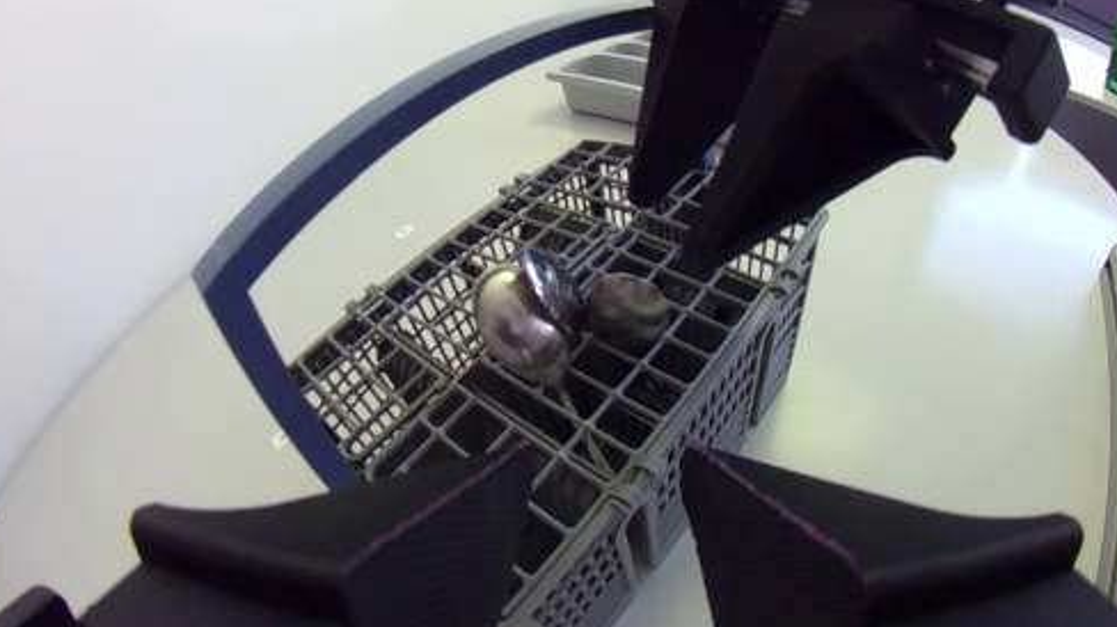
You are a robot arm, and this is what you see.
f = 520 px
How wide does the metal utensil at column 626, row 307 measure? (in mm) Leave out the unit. 29
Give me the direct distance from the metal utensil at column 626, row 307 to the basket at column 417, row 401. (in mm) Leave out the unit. 77
